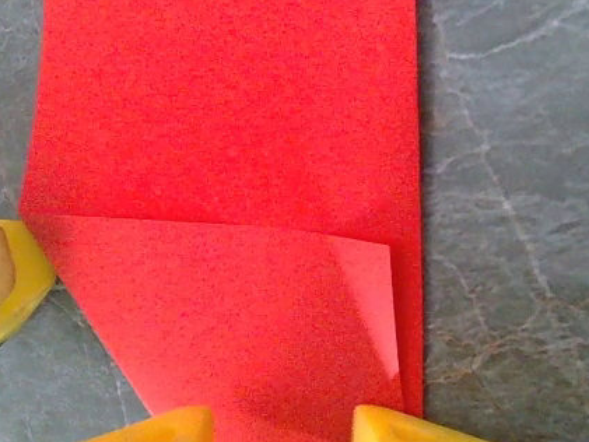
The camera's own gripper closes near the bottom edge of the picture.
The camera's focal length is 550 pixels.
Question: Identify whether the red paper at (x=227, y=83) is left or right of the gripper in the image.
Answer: Left

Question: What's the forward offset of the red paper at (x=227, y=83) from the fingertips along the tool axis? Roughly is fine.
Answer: Around 3 centimeters

